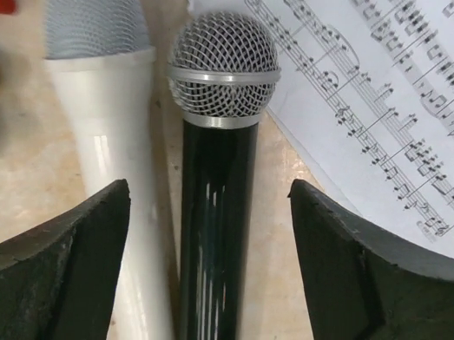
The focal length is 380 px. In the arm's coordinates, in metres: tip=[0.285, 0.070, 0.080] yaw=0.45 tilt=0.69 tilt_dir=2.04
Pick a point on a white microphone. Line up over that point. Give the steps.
White microphone: pixel (101, 55)
Spot straight below the gripper: (212, 171)
Error right in the image: about -0.044 m
Error up in the image: about 0.051 m
Image right, in the arm's axes = (cos(yaw), sin(yaw)) = (cos(0.45), sin(0.45)) = (0.900, 0.435)
Image up, in the arm's axes = (-sin(yaw), cos(yaw)) = (-0.435, 0.900)
Move = error right * image right + error up * image up = -0.044 * (0.900, 0.435) + 0.051 * (-0.435, 0.900) = (-0.062, 0.027) m
New position = tip + move = (0.285, 0.070) + (-0.062, 0.027) = (0.223, 0.097) m
Distance to move = sqrt((-0.062)^2 + 0.027^2) = 0.068 m
Lined up before the move (within 0.02 m)? 0.068 >= 0.02, so no
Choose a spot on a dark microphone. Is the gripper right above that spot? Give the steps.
Dark microphone: pixel (224, 71)
Spot straight below the gripper: (212, 171)
Error right in the image: about 0.005 m
Error up in the image: about 0.045 m
Image right, in the arm's axes = (cos(yaw), sin(yaw)) = (cos(0.45), sin(0.45)) = (0.900, 0.435)
Image up, in the arm's axes = (-sin(yaw), cos(yaw)) = (-0.435, 0.900)
Move = error right * image right + error up * image up = 0.005 * (0.900, 0.435) + 0.045 * (-0.435, 0.900) = (-0.015, 0.043) m
New position = tip + move = (0.285, 0.070) + (-0.015, 0.043) = (0.270, 0.113) m
Distance to move = sqrt((-0.015)^2 + 0.043^2) = 0.046 m
Lined up (within 0.02 m)? 0.046 >= 0.02, so no
